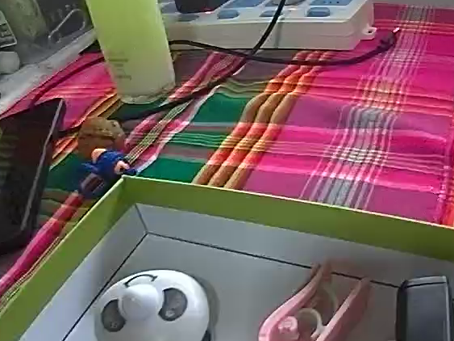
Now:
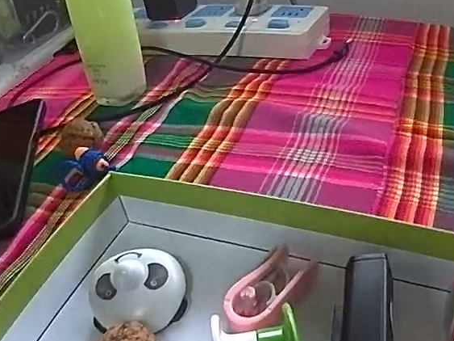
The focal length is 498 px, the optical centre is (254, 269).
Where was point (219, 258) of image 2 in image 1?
[253, 277]
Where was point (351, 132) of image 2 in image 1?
[405, 127]
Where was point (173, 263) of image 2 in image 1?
[194, 287]
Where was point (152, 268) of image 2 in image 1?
[169, 294]
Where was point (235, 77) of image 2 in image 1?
[273, 70]
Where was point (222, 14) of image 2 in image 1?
[257, 4]
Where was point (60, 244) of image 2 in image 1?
[65, 260]
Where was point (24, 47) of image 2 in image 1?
[50, 46]
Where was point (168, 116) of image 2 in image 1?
[198, 113]
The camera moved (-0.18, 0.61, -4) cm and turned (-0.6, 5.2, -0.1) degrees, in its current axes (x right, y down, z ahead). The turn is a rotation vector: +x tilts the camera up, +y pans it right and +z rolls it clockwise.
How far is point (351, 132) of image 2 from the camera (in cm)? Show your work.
Match in image 1: (405, 127)
Lens distortion: too large to triangulate
Depth: about 29.8 cm
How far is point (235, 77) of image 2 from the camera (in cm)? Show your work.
Match in image 1: (273, 70)
Lens distortion: too large to triangulate
Depth: about 37.9 cm
